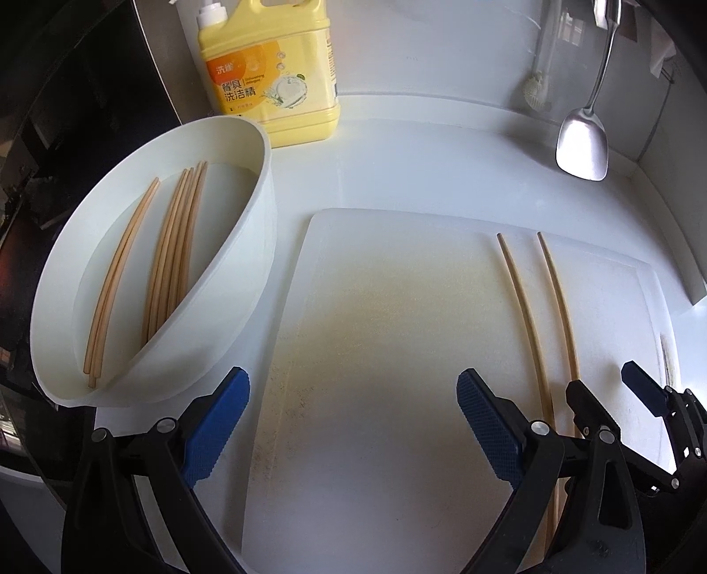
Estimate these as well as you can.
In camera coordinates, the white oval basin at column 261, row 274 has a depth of 167 millimeters.
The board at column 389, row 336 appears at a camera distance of 159 millimeters.
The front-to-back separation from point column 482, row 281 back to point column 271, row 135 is 96 millimeters.
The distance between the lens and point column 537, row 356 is 139 millimeters.
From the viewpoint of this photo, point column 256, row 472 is 126 millimeters away.
